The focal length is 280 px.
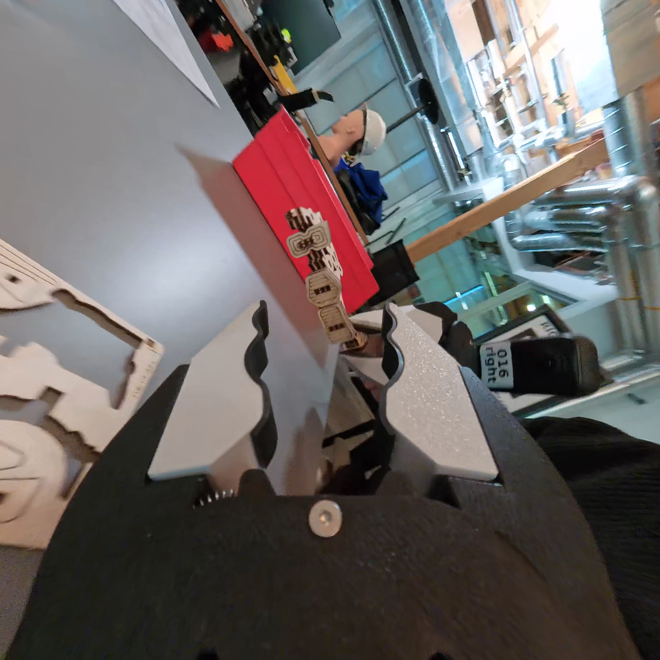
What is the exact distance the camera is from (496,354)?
24.3 cm

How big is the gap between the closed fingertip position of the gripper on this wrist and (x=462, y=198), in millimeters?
5390

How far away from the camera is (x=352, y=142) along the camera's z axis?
1.64 metres

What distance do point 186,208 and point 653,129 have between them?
346.3 centimetres

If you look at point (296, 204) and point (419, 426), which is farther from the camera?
point (296, 204)

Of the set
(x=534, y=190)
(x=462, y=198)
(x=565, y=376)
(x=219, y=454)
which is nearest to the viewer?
(x=219, y=454)

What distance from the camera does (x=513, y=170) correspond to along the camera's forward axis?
10.967ft

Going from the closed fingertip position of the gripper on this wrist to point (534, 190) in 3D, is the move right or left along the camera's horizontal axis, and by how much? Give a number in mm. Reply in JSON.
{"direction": "right", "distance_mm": 1853}

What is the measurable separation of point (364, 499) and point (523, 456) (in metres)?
0.04

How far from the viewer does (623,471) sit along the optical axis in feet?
0.85

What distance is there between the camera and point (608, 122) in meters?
1.99

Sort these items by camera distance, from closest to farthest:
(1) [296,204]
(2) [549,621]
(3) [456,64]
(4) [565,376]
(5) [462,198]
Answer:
(2) [549,621] < (4) [565,376] < (1) [296,204] < (3) [456,64] < (5) [462,198]

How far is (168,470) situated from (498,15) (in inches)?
214.57

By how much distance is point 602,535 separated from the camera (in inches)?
8.50

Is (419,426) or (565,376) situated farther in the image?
(565,376)

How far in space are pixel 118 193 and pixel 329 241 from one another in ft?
0.49

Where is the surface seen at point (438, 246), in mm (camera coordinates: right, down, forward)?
(1089, -831, 2770)

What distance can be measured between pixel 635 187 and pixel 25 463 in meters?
2.94

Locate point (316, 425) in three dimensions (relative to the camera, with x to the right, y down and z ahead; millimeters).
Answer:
(-13, 96, 277)

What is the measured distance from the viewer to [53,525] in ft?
0.29

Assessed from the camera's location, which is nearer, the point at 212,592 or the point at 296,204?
the point at 212,592

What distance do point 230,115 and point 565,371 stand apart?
64.1 centimetres

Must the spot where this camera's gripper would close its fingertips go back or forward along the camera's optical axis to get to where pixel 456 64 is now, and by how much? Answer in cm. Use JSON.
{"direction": "forward", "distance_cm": 358.2}

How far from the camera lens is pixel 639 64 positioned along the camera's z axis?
1.75m

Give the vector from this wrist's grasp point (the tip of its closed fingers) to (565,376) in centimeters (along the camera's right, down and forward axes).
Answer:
(16.5, 4.7, 4.1)

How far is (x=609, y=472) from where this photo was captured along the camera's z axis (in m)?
0.26

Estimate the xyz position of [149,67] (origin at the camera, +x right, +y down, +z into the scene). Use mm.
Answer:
(-199, -289, 304)
